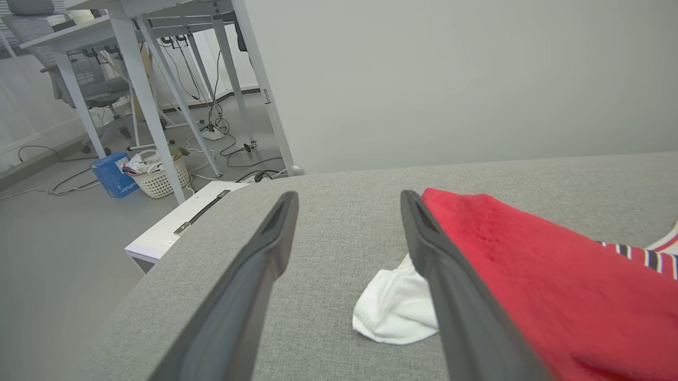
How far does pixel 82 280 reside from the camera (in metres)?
0.855

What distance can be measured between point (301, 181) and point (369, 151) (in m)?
0.273

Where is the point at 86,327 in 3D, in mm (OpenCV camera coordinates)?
(-717, 412, 690)

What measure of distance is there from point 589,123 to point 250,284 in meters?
0.686

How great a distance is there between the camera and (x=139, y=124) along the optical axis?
2.189 metres

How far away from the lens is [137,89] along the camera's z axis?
0.828m

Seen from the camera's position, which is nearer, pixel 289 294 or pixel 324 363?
pixel 324 363

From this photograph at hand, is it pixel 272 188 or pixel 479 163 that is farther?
pixel 272 188

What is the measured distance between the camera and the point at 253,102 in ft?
8.554

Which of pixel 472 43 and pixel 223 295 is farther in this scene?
pixel 472 43

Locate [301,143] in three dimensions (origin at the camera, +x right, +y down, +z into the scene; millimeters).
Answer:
(-98, -104, 680)

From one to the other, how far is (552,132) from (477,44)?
0.796 feet

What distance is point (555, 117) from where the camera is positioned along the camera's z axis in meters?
0.501

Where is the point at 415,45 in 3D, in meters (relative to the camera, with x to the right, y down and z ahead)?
(0.147, -0.265, 0.490)

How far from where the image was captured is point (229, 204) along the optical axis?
0.410 m

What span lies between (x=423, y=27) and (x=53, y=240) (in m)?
1.691

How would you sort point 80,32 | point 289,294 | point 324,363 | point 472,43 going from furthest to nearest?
point 80,32, point 472,43, point 289,294, point 324,363

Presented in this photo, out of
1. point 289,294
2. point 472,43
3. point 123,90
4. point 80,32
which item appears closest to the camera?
point 289,294

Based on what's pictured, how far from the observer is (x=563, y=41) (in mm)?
430

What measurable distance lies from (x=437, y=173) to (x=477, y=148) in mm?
279

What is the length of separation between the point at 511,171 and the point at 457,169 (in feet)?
0.213

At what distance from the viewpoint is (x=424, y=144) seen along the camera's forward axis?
601mm

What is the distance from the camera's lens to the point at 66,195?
1.524 metres
